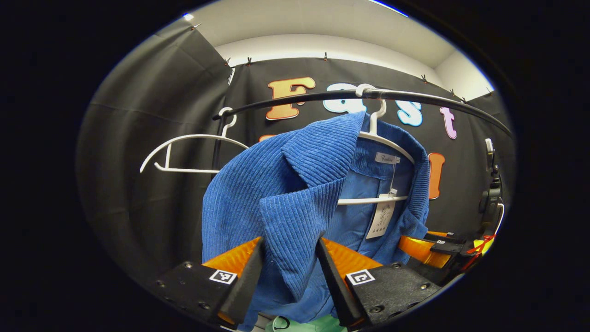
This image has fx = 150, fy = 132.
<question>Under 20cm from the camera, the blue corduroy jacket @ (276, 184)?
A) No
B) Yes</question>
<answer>B)</answer>
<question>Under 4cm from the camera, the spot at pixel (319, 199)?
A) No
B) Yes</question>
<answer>A)</answer>
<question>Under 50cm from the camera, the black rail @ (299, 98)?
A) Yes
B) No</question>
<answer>A)</answer>
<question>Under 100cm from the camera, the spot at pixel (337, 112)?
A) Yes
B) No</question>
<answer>A)</answer>
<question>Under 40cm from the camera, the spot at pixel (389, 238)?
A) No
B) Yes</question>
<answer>B)</answer>
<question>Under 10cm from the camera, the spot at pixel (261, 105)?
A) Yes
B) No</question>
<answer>B)</answer>
